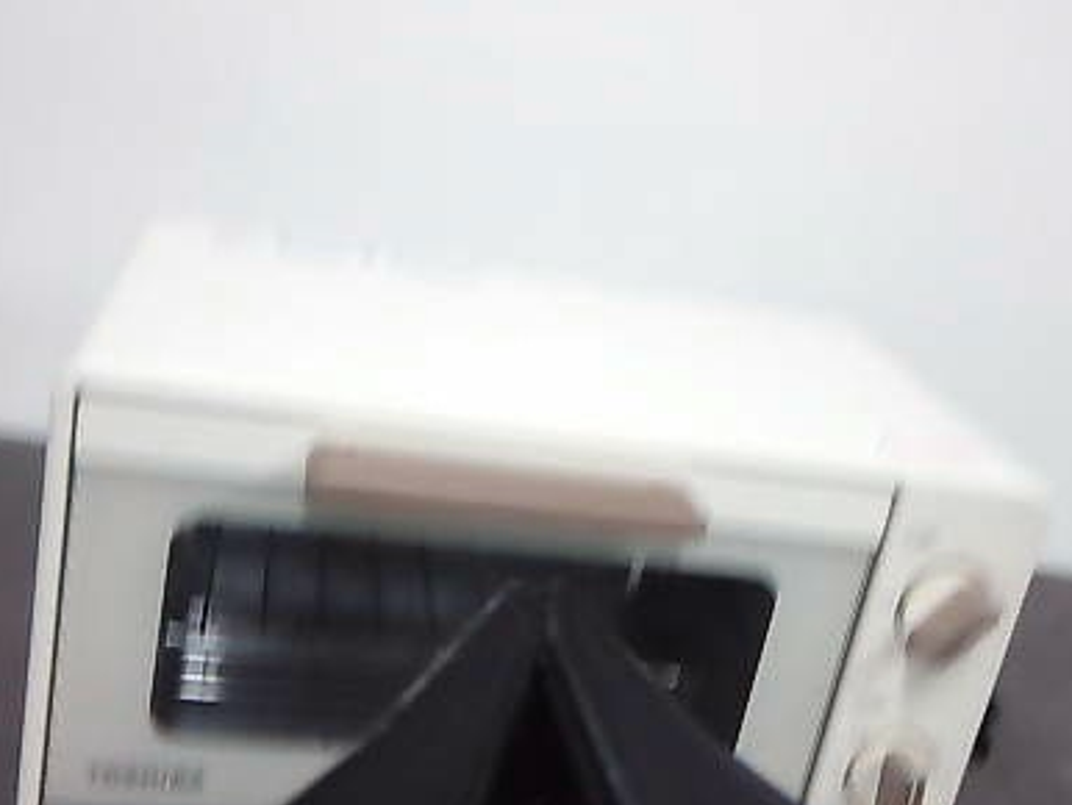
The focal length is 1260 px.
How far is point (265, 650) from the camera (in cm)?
45.8
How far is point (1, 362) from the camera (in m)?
0.82
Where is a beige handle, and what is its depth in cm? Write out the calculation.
Position in the image: (342, 478)
Edges: (305, 473), (702, 519)
Size in pixels = √((702 − 305)² + (519 − 473)²) = 400 px
Physical size ≈ 13.7 cm
Distance from the camera = focal length × physical size / size in pixels = 1260 × 13.7 / 400 = 43.2 cm
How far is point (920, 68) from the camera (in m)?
0.81
